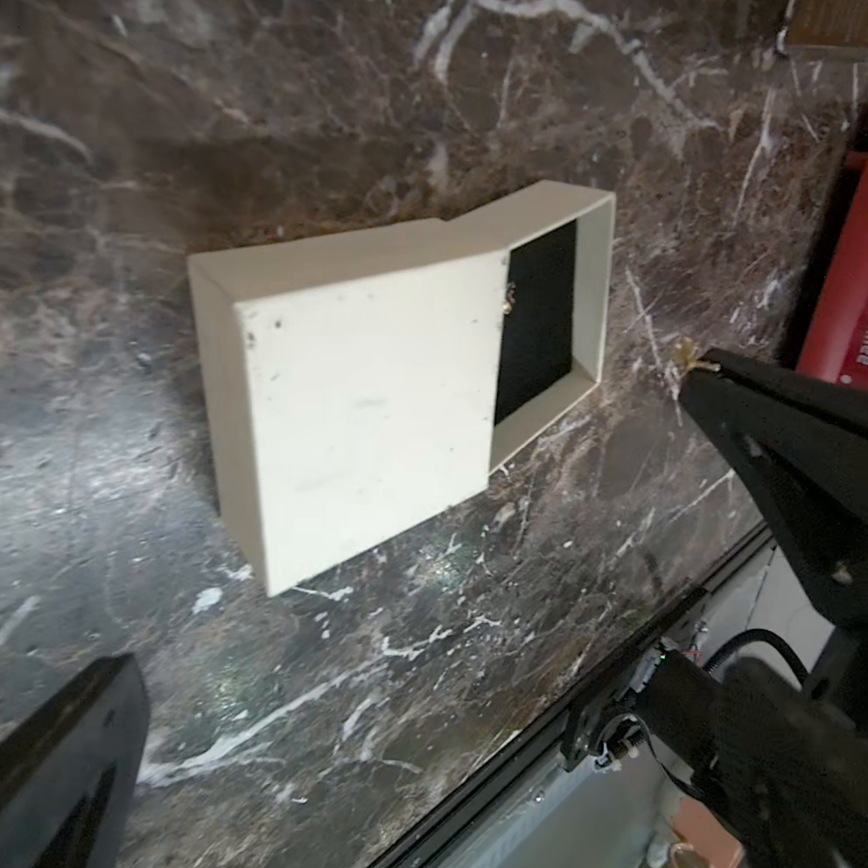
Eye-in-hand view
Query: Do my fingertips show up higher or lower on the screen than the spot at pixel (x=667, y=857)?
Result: Higher
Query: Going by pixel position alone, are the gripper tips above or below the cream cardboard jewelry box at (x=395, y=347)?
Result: Below
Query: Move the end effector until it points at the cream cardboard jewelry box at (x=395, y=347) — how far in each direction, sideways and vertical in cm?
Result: Left by 0.8 cm, up by 2.1 cm
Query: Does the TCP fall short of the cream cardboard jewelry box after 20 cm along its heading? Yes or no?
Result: No
